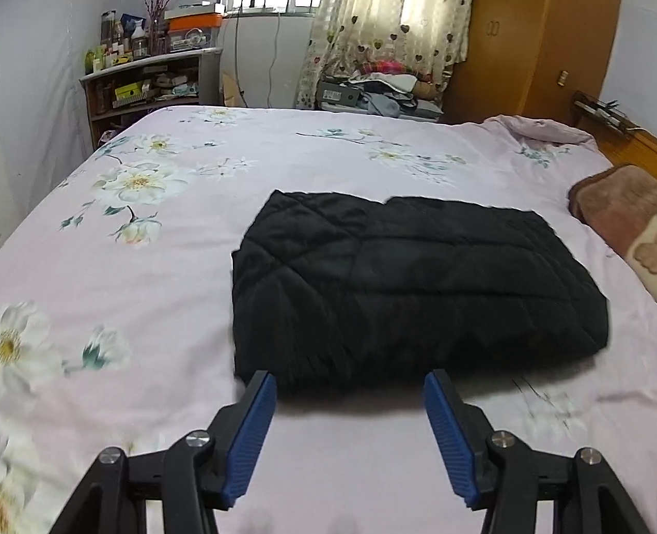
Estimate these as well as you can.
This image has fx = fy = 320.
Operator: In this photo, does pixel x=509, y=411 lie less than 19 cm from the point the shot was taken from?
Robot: No.
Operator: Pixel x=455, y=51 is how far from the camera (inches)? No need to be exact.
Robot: 58 in.
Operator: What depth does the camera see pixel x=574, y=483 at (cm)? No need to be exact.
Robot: 5 cm.
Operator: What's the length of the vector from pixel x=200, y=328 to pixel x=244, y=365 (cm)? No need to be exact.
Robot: 10 cm.
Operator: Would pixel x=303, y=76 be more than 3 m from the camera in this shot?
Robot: No.
